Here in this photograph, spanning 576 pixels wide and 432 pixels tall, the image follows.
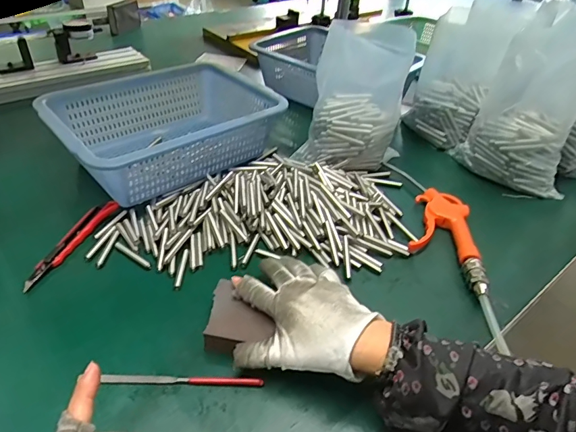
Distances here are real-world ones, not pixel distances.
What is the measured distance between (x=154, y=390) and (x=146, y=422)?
1.10 inches

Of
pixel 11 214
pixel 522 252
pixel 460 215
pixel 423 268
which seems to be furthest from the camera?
pixel 11 214

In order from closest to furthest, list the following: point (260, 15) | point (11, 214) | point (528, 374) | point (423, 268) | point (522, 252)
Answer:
point (528, 374), point (423, 268), point (522, 252), point (11, 214), point (260, 15)

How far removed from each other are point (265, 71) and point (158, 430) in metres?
0.709

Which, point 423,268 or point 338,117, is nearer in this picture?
point 423,268

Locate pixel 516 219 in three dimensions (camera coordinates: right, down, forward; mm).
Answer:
(379, 5, 703)

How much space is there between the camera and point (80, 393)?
0.923ft

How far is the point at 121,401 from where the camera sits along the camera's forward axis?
0.360 m

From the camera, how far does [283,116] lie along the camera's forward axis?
0.889 metres

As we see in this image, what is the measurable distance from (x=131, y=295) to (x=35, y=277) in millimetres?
106

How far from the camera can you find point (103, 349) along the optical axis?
1.337ft

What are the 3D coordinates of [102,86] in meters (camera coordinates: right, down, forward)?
(-0.289, -0.202, 0.666)

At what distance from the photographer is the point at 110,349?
0.408m

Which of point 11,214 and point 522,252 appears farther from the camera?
point 11,214

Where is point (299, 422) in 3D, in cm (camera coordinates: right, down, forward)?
(1.0, 17.2, 35.4)

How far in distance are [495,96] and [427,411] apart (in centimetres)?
53.3

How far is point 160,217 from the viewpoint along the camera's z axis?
0.545m

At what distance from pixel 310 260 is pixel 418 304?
132mm

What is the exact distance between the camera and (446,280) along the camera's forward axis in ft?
1.625

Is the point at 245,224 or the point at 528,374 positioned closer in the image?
the point at 528,374

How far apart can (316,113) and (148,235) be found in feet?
1.005

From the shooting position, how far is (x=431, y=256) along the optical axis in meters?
0.526

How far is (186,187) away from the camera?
60.7 cm
